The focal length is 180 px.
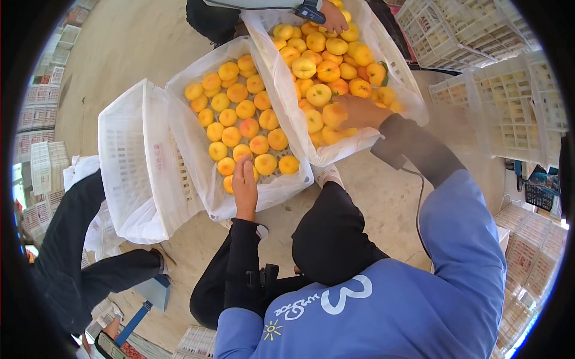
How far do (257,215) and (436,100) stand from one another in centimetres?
97.2

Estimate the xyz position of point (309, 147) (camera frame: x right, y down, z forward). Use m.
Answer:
(0.035, -0.064, 0.385)

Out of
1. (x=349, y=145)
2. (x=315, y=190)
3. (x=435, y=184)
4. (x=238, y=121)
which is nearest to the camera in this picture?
(x=435, y=184)

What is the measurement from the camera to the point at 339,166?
0.695 meters

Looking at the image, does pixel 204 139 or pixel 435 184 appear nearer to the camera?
pixel 435 184

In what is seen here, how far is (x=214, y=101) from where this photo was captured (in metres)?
0.594

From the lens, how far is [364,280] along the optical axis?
0.730ft

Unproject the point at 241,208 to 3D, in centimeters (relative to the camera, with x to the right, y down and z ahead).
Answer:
(-11.0, 6.4, 37.8)

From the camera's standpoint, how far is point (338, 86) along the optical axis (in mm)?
520

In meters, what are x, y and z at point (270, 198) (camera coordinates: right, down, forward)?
(-0.066, 0.061, 0.539)

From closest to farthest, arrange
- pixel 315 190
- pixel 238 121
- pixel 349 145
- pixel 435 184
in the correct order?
pixel 435 184, pixel 349 145, pixel 238 121, pixel 315 190

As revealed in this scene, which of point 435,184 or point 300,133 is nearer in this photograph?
point 435,184

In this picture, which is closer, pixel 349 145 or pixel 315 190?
pixel 349 145

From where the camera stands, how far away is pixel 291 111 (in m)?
0.377

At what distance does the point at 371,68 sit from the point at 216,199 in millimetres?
650

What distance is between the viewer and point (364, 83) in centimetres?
48.3

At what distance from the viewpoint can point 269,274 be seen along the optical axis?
36.5 centimetres

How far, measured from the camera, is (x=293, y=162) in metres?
0.613

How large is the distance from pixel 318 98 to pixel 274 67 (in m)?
0.173

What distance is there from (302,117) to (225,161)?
36.1cm

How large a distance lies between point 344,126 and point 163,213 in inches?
21.89

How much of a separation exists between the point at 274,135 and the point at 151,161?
408 mm

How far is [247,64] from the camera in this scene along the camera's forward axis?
531mm
